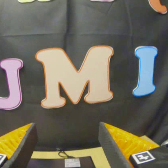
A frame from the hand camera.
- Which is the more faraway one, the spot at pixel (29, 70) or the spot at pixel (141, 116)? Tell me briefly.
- The spot at pixel (141, 116) lies farther out.
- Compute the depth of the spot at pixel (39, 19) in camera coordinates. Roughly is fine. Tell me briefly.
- The depth is 0.52 m.
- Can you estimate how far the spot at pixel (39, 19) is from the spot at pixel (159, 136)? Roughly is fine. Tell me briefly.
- I'd say 1.13 m.
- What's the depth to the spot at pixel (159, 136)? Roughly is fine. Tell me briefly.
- Maybe 0.78 m.
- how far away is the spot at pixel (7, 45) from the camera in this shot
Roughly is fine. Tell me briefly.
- It's 0.52 m away.
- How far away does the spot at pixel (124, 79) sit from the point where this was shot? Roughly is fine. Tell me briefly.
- Estimated at 0.64 m.
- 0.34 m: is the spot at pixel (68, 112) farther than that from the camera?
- yes
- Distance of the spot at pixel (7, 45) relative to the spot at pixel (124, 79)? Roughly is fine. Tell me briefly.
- My estimate is 0.61 m.
